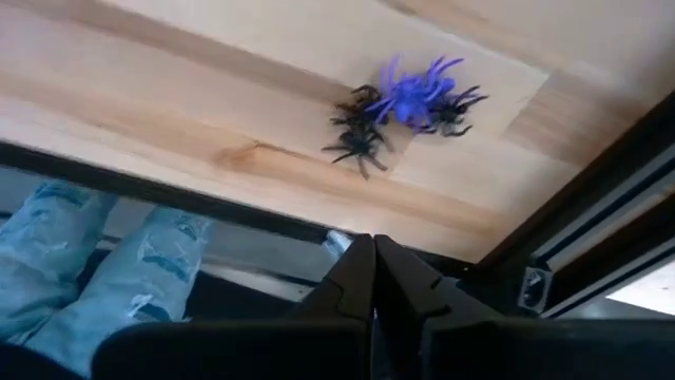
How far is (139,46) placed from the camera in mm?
139

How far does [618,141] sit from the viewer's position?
0.15 metres

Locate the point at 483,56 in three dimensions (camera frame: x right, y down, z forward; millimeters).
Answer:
(54, -52, 132)

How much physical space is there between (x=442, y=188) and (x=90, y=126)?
0.18m

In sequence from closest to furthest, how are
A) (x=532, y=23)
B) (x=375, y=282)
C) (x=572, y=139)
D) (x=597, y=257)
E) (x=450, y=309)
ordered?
(x=450, y=309)
(x=375, y=282)
(x=532, y=23)
(x=572, y=139)
(x=597, y=257)

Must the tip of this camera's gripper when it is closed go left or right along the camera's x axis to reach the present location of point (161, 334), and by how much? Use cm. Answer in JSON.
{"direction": "left", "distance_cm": 2.9}

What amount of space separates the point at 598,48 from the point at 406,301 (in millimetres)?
127

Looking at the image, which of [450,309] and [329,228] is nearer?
[450,309]

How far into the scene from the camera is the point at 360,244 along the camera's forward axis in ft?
0.31

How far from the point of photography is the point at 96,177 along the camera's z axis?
196 mm

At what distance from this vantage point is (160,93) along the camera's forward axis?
0.505 feet

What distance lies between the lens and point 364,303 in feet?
0.21

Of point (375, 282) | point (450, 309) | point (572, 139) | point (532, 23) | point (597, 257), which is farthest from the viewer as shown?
point (597, 257)

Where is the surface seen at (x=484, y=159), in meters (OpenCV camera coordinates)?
(0.069, -0.015, 0.169)

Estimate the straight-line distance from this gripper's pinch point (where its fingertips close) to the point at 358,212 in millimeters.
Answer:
94

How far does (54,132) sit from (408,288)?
0.20 m

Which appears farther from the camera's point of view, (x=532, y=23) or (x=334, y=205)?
(x=334, y=205)

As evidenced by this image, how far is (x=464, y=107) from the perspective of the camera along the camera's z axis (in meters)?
0.15

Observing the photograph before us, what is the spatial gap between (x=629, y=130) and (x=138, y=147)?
236mm

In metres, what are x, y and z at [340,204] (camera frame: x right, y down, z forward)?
(-0.002, 0.008, 0.199)

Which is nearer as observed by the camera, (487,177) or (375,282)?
(375,282)

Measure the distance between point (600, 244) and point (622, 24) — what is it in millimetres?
123

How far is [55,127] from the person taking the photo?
6.74 inches

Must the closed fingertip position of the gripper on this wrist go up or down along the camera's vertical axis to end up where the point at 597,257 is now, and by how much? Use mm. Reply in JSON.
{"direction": "down", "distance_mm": 20}

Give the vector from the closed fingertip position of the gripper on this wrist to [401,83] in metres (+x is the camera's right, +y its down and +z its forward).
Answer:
(0.013, -0.063, 0.034)

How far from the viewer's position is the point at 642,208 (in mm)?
171

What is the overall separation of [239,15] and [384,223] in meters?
0.13
